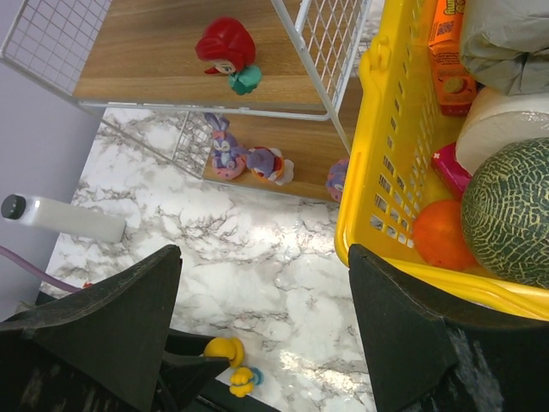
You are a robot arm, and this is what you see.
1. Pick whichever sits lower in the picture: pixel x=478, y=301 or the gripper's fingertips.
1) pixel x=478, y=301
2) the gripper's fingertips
1) pixel x=478, y=301
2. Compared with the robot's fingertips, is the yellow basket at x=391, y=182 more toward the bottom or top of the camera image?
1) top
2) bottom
1) top
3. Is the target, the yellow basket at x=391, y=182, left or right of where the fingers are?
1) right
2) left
1) right
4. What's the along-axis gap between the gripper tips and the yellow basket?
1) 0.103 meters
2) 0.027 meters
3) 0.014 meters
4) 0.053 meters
1) 0.103 meters
